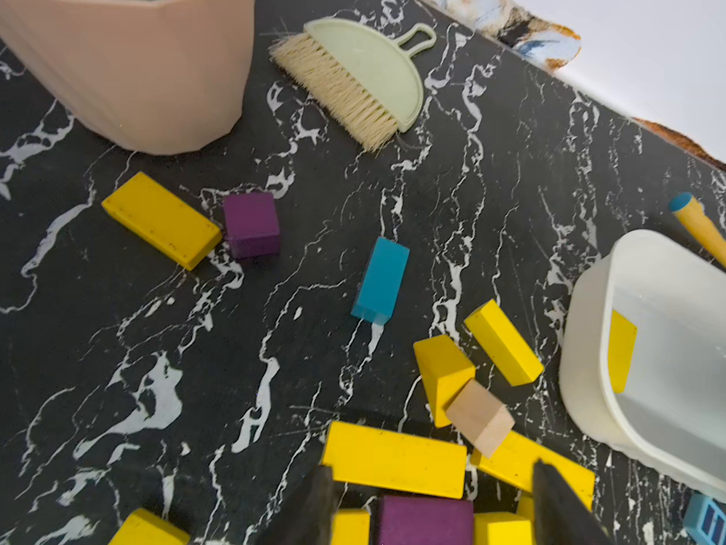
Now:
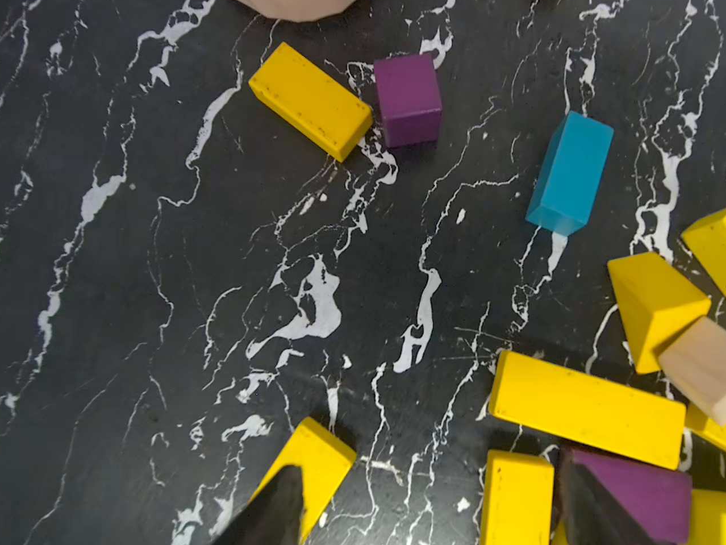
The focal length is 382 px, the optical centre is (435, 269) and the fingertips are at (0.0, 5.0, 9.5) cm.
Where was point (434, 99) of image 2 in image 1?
[273, 225]
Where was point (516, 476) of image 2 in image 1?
[337, 527]
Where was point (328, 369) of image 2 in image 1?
[165, 458]
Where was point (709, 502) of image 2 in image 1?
[484, 519]
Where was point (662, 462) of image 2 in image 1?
[451, 494]
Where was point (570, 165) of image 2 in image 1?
[379, 274]
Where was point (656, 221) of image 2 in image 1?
[447, 312]
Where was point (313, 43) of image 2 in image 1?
[170, 171]
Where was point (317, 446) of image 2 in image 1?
[148, 534]
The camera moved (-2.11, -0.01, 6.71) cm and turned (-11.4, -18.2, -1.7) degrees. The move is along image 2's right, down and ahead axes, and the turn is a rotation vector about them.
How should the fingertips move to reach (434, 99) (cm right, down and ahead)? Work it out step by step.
Same point in image 1: (273, 225)
Lens distortion: small, but non-square pixels can throw off triangulation
Depth by eye ~ 18.4 cm
Right of the camera ~ 0.0 cm
Down from the camera ~ -7.7 cm
From the fingertips = (right, down, depth) - fingertips = (0.0, -7.7, 18.4) - (0.0, 5.0, 9.5) = (0.0, -12.7, 8.9) cm
Between the fingers? no
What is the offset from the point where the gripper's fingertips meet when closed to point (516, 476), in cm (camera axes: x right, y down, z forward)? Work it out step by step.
Same point in image 1: (337, 527)
Lens distortion: small
Without the rotation = (337, 527) rotated by (11.4, 18.2, 1.7) degrees = (459, 422)
Shift in x = 459 - 516 = -57 px
Pixels from centre = 459 - 435 = 24 px
Depth = (focal length * move right - pixels from centre * move ahead) / shift = (382 * (-2.11) - 24 * 6.71) / (-57) = (-806.02 - 161.04) / (-57) = -967.06 / (-57) = 17.0 cm
Right of the camera ~ 3.6 cm
Down from the camera ~ 8.7 cm
From the fingertips = (right, down, depth) - fingertips = (3.6, 8.7, 17.0) - (0.0, 5.0, 9.5) = (3.6, 3.7, 7.5) cm
Between the fingers? no
